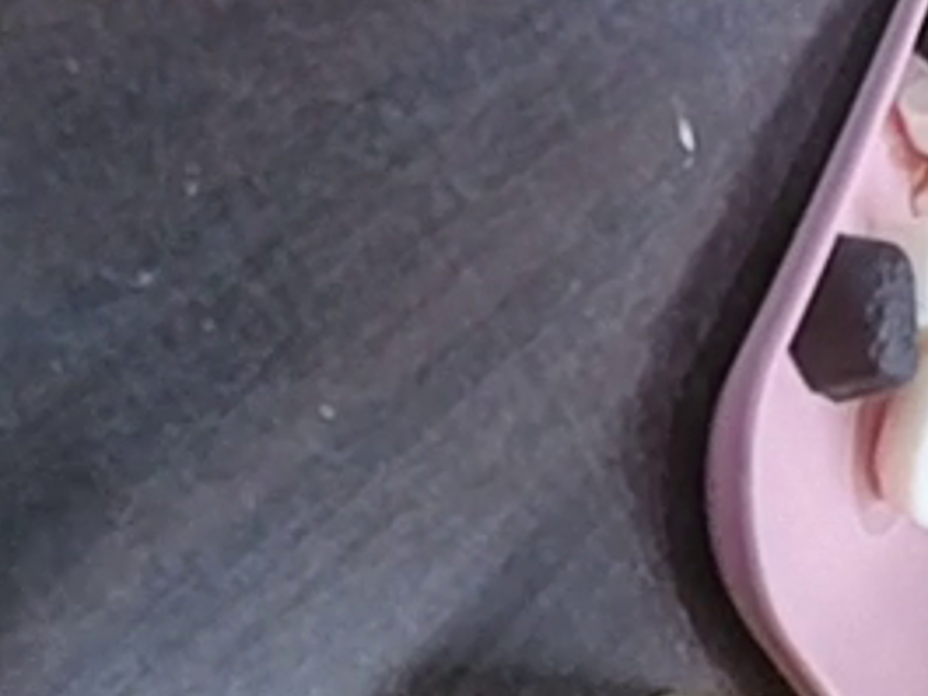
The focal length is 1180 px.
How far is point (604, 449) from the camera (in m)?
0.17
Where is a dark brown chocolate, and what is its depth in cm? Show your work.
Position in the image: (856, 351)
Edges: (835, 396), (900, 252)
Span in pixels = √((900 - 835)² + (396 - 252)²) = 158 px
Real span ≈ 3.0 cm
Distance = focal length · real span / span in pixels = 1180 · 3.0 / 158 = 22.4 cm
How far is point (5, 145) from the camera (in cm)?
11.7
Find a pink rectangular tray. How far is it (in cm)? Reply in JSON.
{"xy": [873, 606], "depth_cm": 22.1}
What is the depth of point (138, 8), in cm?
13.1
